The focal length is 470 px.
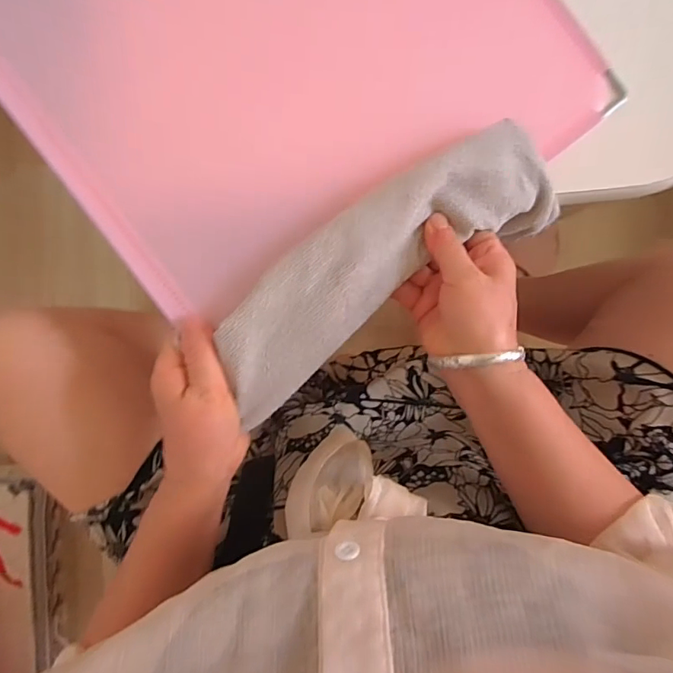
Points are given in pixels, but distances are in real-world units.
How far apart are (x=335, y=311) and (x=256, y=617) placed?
17.1 cm

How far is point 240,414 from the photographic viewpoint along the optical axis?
1.007 ft

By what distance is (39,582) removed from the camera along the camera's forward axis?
2.435 ft

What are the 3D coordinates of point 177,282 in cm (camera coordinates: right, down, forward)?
(-10.5, -3.5, 30.9)

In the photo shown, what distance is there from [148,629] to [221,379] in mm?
141

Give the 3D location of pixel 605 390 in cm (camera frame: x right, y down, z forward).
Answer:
(21.8, 4.4, 37.9)

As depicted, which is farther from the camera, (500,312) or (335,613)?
(500,312)

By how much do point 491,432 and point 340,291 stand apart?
133mm

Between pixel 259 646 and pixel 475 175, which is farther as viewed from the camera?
pixel 475 175

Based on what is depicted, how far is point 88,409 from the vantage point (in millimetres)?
368

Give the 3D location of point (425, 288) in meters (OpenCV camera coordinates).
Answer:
(0.062, -0.033, 0.326)

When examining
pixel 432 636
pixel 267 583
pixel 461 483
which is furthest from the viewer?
pixel 461 483

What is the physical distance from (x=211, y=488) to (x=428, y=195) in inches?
9.00

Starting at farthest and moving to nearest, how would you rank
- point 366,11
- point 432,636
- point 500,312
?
point 366,11 > point 500,312 > point 432,636

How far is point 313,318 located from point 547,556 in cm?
17.8

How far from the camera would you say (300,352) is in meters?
0.30

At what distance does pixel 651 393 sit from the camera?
1.169ft

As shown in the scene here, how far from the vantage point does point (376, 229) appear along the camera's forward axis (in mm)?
290

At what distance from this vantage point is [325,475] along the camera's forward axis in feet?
1.10

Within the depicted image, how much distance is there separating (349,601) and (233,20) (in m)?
0.43

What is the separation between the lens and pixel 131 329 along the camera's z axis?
1.423ft

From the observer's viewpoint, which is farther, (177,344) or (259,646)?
(177,344)

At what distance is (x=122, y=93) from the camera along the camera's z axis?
0.34 meters
